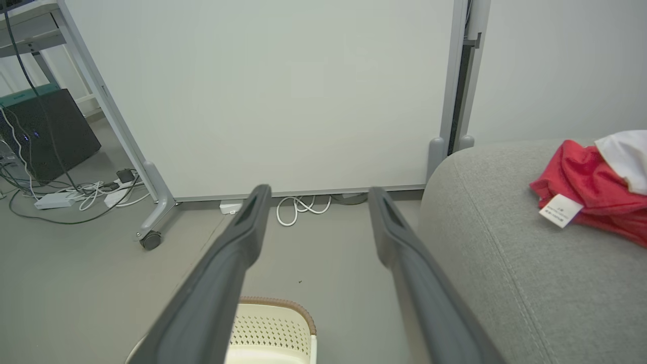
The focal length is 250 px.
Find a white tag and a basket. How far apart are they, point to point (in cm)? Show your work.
White tag: at (562, 208), depth ≈ 24.2 cm
Basket: at (273, 339), depth ≈ 49.3 cm
Gap in the image plane ≈ 45.2 cm
Depth gap = 49.3 − 24.2 = 25.1 cm
Distance = √(gap in the image plane² + depth gap²) = √(45.2² + 25.1²) = 51.7 cm
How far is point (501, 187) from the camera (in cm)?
32.7
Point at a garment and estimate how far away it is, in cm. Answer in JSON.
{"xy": [578, 176], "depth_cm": 24.4}
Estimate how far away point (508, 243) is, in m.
0.262
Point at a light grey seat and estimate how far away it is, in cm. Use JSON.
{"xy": [549, 282], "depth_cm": 21.4}
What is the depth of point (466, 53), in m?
0.580
